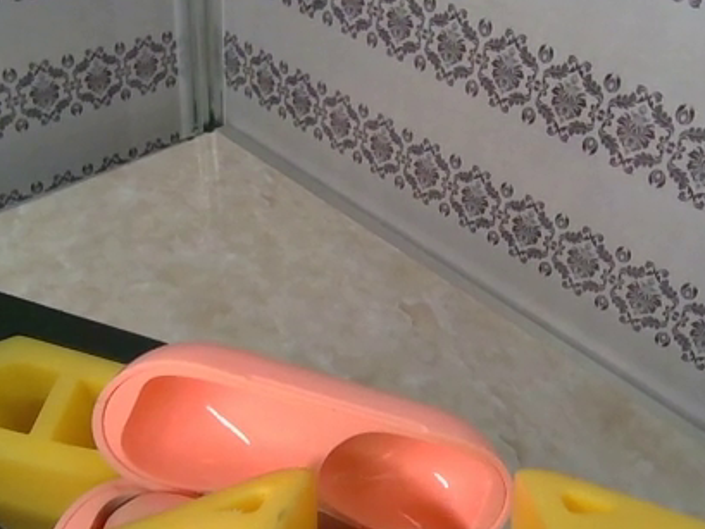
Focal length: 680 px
Prompt: More than 40 inches between the camera and point [514, 238]? Yes or no?
Response: No

Prompt: More than 12 inches between the camera and point [392, 354]? Yes or no?
Response: Yes

Prompt: More than 44 inches between the camera and point [442, 43]? Yes or no?
Response: No

Prompt: More than 60 inches between the camera and point [340, 245]? Yes or no?
Response: No

